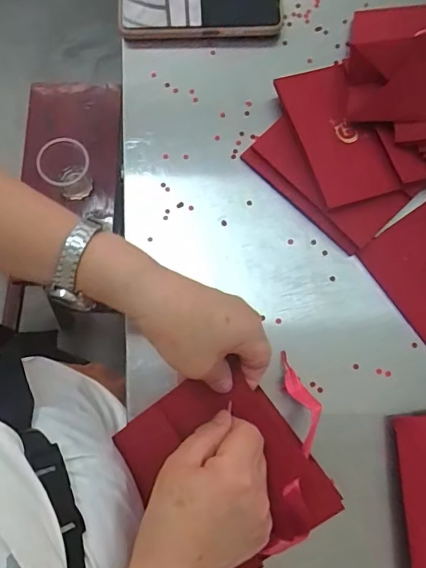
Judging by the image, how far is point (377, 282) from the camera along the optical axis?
0.409 meters

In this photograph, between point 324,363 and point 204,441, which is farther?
point 324,363

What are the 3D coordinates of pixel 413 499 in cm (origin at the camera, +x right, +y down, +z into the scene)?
(15.9, 17.1, 35.3)

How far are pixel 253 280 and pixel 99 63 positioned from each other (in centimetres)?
132.8

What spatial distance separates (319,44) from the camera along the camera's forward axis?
46.2 cm

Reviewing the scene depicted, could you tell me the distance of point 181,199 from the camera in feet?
1.376

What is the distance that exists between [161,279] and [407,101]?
11.97 inches

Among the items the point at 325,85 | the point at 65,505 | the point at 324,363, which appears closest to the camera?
the point at 65,505

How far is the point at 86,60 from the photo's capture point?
4.710 ft

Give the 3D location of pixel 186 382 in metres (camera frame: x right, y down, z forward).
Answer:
(-0.021, 0.077, 0.351)

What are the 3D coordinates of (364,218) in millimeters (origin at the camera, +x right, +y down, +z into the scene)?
(139, -60, 409)

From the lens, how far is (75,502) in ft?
0.924

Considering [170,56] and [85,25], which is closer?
[170,56]

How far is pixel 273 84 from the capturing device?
43.4 cm

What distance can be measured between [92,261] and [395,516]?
1.030ft

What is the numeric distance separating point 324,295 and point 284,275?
40 mm

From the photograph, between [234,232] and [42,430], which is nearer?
[42,430]

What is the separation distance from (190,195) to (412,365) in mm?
250

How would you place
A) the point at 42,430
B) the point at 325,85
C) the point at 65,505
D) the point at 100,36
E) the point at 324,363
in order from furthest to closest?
1. the point at 100,36
2. the point at 325,85
3. the point at 324,363
4. the point at 42,430
5. the point at 65,505

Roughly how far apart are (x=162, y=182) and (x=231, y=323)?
0.614 ft

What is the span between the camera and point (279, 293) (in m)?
0.401

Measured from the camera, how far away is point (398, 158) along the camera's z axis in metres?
0.410

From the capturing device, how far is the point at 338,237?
41.1 cm
